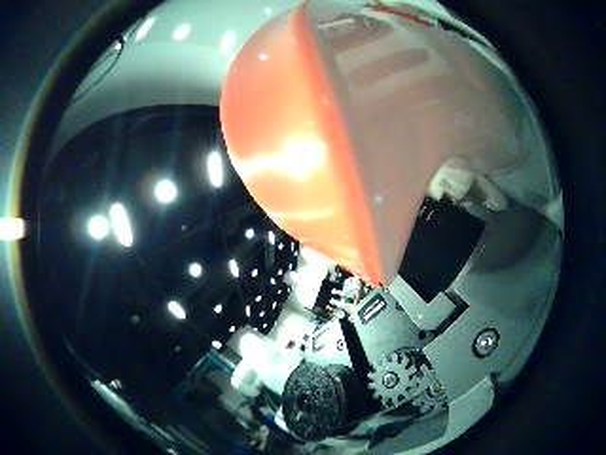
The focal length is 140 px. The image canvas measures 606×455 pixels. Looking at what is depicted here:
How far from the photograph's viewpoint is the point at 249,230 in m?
4.383

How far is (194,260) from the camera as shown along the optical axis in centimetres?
293.4

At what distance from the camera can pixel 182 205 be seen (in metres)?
2.397

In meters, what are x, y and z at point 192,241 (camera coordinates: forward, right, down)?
(2.839, -2.549, 0.378)

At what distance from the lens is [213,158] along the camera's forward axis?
2.351 m

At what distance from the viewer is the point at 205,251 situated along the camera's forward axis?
3.206 metres

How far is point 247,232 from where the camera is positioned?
435.0cm

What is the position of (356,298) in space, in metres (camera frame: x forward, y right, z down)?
(1.460, 0.628, 0.827)

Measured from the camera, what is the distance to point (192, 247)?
112.40 inches

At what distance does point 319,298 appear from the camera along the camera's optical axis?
6.759 feet

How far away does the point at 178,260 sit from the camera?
8.413 ft

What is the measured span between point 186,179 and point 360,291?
3.574 metres

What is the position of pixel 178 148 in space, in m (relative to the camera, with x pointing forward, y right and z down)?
(1.997, -2.364, -1.481)
